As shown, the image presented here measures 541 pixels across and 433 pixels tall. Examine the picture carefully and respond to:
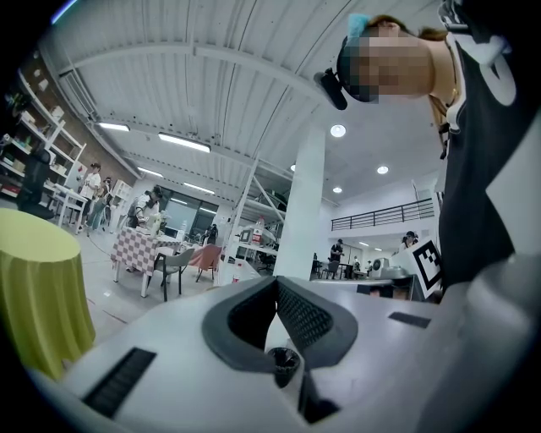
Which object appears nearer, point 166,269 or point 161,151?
point 166,269

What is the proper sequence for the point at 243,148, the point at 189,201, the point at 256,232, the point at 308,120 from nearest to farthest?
the point at 256,232 < the point at 308,120 < the point at 243,148 < the point at 189,201

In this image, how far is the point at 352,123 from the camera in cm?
335.9

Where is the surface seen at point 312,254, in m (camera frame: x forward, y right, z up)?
(1.083, 0.349, -0.350)

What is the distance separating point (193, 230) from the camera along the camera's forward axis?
460.5 cm

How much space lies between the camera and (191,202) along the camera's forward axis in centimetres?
472.3

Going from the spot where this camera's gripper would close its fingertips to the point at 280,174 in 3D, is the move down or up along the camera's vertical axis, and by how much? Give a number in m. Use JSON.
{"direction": "up", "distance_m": 0.526}

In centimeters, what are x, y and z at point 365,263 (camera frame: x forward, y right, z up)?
(739.4, 634.9, -329.5)

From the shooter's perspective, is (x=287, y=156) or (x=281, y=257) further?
(x=287, y=156)

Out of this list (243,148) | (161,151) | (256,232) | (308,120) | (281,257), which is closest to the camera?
(281,257)

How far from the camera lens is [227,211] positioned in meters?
4.832

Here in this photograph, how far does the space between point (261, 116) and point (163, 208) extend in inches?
207.03

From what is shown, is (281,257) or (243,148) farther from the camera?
(243,148)

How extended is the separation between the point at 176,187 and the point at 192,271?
146.07 inches

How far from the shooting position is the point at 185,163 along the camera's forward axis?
345.5cm

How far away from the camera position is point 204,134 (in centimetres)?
224.0

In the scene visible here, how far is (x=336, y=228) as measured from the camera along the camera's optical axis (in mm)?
7711

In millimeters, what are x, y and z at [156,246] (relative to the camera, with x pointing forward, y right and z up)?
(1219, -1402, -376)

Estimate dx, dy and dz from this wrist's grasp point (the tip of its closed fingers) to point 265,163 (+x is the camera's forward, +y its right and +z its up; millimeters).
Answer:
(1254, -95, 629)

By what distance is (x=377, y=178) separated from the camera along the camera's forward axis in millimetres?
5387

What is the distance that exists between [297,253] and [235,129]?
2.355 meters

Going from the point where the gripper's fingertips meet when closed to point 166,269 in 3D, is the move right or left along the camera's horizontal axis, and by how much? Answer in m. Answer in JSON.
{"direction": "left", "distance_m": 1.333}

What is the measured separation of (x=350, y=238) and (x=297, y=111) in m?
7.231

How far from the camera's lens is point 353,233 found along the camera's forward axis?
657.9cm

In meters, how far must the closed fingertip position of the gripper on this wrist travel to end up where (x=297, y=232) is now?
1.030

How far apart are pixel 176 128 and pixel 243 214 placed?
2.535m

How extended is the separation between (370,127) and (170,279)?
22.171 ft
